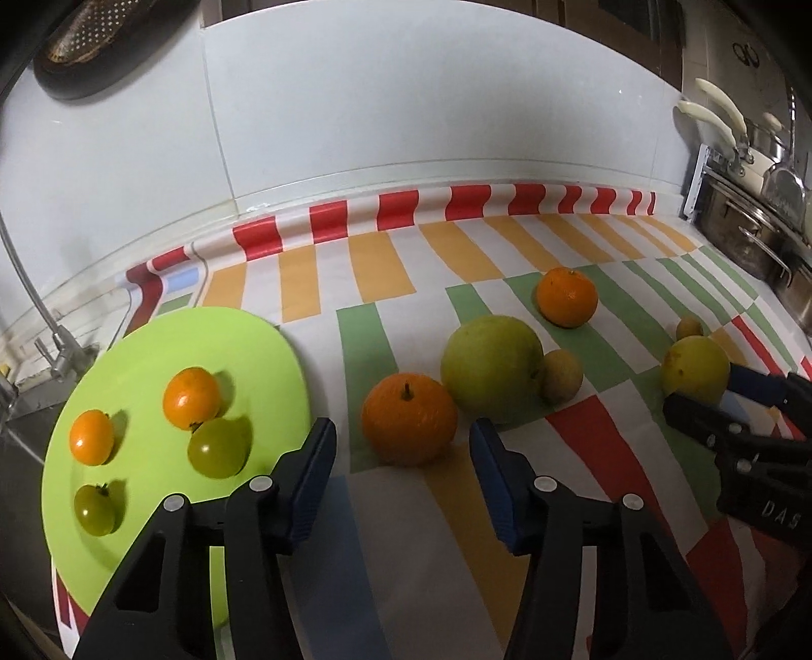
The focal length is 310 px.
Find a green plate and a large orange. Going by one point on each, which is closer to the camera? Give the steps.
Green plate: at (252, 360), depth ≈ 16.2 cm
Large orange: at (407, 413), depth ≈ 11.6 cm
Comparison: 11.6 < 16.2
Answer: large orange
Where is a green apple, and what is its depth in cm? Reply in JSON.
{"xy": [492, 365], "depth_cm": 12.0}
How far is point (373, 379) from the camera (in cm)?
16.7
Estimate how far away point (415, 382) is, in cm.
12.4
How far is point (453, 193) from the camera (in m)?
0.275
